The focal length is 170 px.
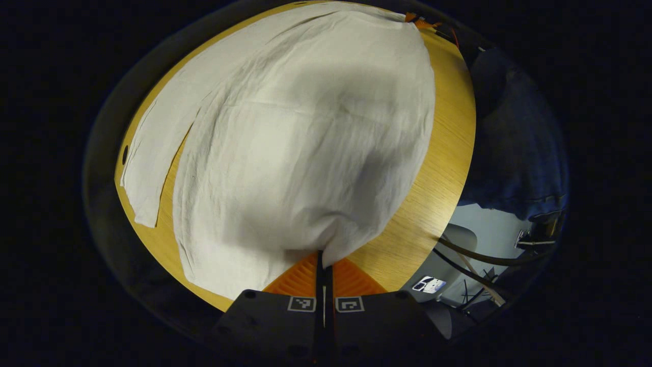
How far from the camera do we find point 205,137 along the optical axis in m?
0.131

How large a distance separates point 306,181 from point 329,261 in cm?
7.7

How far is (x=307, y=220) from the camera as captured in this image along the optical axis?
132mm

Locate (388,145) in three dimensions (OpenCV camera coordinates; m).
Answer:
(0.053, -0.039, 0.126)

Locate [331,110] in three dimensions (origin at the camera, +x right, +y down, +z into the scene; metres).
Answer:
(0.006, -0.073, 0.127)

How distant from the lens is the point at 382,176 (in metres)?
0.126

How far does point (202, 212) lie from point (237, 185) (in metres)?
0.059

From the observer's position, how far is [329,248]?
127 millimetres

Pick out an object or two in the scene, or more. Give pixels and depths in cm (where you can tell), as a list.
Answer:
- pale floor (479, 244)
- wooden table (448, 153): 12.5 cm

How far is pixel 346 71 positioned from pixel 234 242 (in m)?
0.225

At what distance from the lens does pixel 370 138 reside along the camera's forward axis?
0.127 meters

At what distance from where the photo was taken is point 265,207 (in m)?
0.133

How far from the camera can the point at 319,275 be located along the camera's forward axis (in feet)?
0.329

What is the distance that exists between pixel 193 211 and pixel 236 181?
2.90 inches

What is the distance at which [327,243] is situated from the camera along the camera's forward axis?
0.133m
